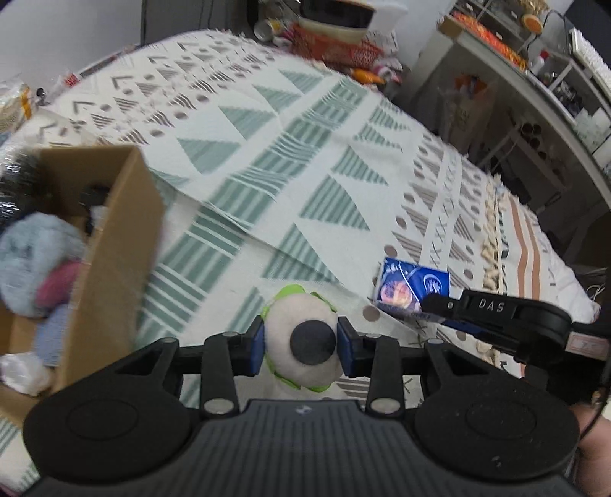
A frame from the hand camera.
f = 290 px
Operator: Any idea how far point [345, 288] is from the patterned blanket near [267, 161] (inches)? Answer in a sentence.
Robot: Going straight from point [345, 288] to the patterned blanket near [267, 161] covers 6.9 in.
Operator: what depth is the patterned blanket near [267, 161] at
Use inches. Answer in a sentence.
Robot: The estimated depth of the patterned blanket near [267, 161] from the camera is 12.8 in.
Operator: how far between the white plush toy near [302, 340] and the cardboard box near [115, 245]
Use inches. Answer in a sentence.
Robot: As the crow flies, the white plush toy near [302, 340] to the cardboard box near [115, 245] is 5.0 in.
